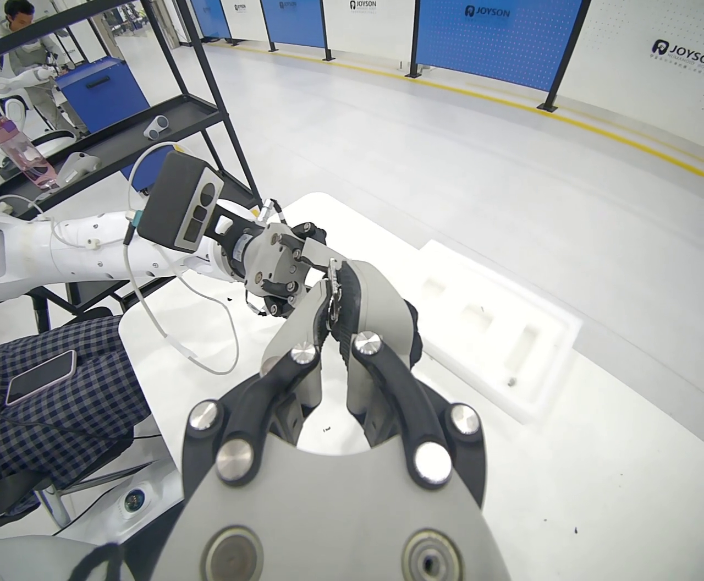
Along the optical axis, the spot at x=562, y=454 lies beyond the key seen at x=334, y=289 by 23 centimetres.
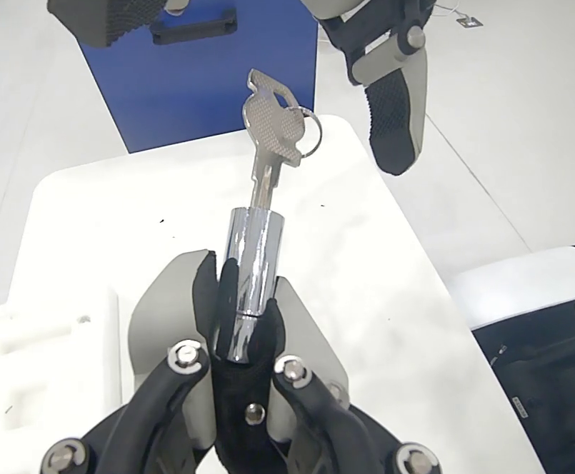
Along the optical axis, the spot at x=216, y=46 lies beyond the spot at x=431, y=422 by 27 centimetres.
